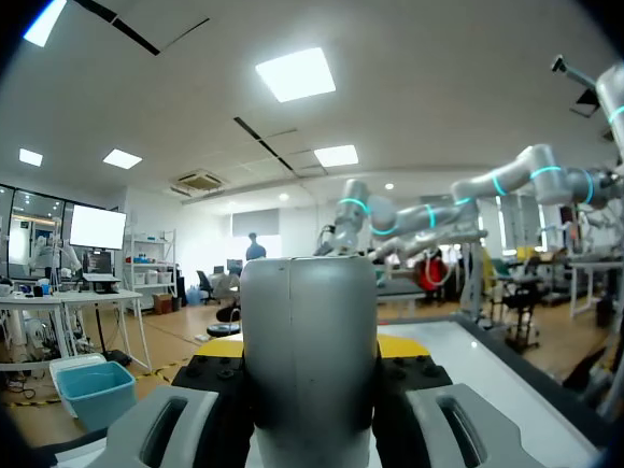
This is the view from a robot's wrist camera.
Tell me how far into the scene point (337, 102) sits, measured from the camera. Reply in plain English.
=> It's roughly 7.1 ft from the lens.
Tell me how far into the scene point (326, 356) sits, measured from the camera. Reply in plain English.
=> Depth: 0.2 ft.
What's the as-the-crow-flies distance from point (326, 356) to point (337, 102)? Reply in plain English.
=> It's about 8.4 ft.
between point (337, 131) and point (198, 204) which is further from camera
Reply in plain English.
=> Point (198, 204) is further.
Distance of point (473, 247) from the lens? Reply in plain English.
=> Point (473, 247) sits about 6.5 ft away.
